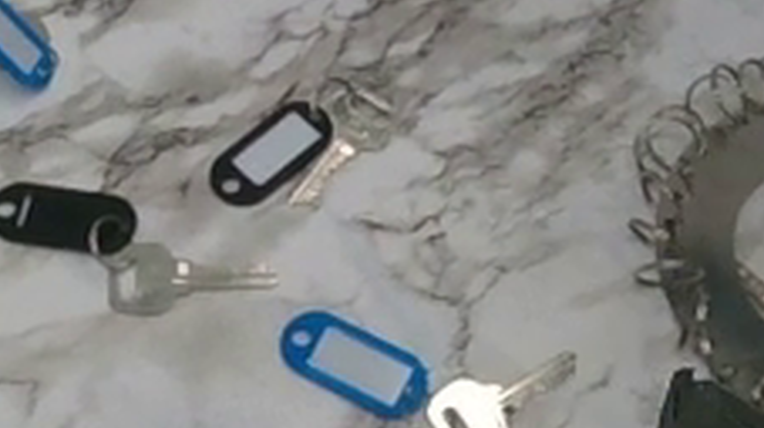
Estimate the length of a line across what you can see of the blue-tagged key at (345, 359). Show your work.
True size ≈ 5.0 cm
Opposite edges: (282, 328), (427, 400)
Size in pixels = √((427 - 282)² + (400 - 328)²) = 162 px
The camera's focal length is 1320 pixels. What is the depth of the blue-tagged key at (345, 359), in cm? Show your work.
Distance from the camera = focal length × true size / size in pixels = 1320 × 5.0 / 162 = 40.7 cm
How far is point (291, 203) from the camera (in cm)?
44.1
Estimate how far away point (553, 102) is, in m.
0.47
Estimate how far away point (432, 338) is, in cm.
42.1
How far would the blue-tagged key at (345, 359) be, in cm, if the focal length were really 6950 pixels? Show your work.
Distance from the camera = focal length × true size / size in pixels = 6950 × 5.0 / 162 = 214.5 cm
